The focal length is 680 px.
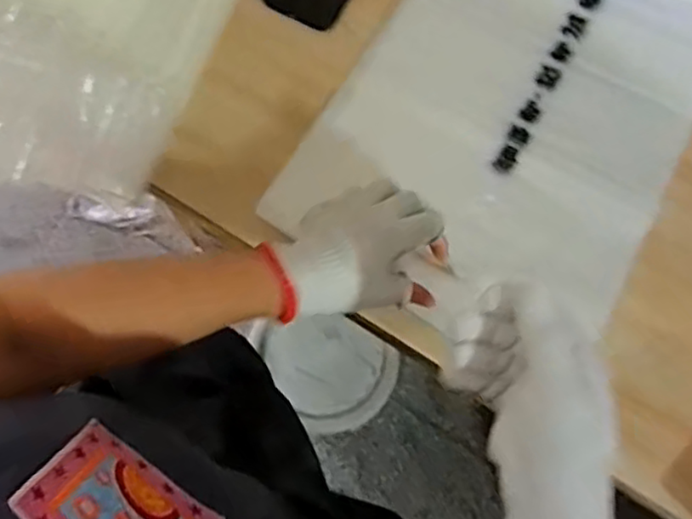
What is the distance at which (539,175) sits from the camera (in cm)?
60.1

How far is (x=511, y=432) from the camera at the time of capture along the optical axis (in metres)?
0.403

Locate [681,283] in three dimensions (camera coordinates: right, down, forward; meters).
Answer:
(0.289, 0.019, 0.615)

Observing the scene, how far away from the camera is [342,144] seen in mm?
576

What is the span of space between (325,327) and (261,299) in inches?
27.72

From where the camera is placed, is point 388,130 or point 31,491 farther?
point 388,130

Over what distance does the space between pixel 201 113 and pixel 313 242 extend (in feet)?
0.625

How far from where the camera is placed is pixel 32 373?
0.403 metres

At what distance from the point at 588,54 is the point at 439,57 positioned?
0.136 meters

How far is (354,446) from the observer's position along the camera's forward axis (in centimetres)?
134.5

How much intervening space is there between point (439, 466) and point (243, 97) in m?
0.959

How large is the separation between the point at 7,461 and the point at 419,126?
0.447 meters

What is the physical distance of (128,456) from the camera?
12.66 inches

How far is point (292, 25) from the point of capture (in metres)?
0.644

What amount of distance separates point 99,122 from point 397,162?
270mm

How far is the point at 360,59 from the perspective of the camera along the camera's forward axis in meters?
0.635

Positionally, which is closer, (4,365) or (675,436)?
(4,365)

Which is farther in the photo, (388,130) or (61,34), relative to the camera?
(388,130)

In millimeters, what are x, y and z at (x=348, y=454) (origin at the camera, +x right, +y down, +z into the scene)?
(3, 372, 1335)

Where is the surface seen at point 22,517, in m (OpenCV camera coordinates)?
(-0.121, 0.096, 0.253)

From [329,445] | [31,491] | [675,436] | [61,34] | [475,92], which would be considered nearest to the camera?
[31,491]

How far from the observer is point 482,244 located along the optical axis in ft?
1.921

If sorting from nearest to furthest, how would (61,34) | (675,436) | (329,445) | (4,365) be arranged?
(61,34) → (4,365) → (675,436) → (329,445)
